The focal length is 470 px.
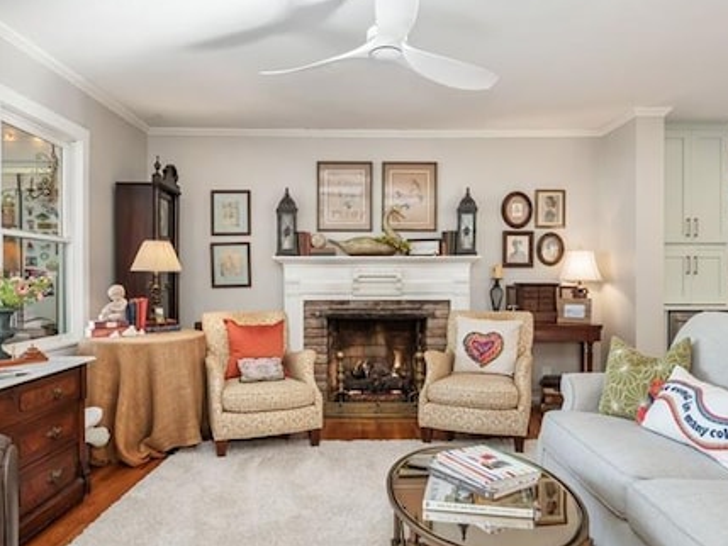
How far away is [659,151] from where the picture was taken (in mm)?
3866

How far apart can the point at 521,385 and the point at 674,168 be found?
2537 mm

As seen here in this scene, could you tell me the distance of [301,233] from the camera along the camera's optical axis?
14.1 ft

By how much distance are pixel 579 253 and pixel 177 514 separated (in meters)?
3.61

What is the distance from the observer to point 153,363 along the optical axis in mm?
2995

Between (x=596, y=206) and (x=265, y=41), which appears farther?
(x=596, y=206)

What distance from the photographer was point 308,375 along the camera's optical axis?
328 centimetres

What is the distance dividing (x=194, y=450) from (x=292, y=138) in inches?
111

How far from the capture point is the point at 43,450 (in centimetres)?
219

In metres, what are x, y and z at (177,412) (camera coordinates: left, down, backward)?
(1.21, 0.91, -3.06)

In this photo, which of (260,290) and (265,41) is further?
(260,290)

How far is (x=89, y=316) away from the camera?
135 inches

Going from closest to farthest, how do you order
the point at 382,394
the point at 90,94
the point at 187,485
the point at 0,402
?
the point at 0,402
the point at 187,485
the point at 90,94
the point at 382,394

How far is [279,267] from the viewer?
4.46 m

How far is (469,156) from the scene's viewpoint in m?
4.50

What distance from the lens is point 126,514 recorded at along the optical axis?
225 cm

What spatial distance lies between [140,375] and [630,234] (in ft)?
12.7

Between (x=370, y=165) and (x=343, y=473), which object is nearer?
(x=343, y=473)

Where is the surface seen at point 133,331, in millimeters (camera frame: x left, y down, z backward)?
(1569, 401, -3216)

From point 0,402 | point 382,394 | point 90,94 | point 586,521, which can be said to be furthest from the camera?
point 382,394

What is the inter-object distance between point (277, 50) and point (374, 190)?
187cm

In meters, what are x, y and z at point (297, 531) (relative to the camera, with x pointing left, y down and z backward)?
(0.30, 1.15, -2.08)

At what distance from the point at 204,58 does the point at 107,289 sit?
192 centimetres
